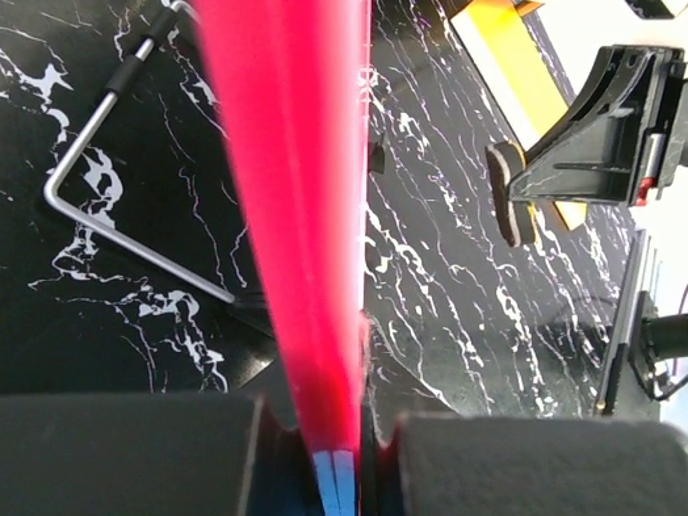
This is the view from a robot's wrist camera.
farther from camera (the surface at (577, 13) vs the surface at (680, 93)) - The surface at (577, 13).
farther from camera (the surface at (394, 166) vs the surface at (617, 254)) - The surface at (617, 254).
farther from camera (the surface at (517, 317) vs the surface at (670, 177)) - The surface at (517, 317).
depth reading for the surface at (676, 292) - 95.3cm.
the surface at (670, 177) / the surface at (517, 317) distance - 20.7cm.
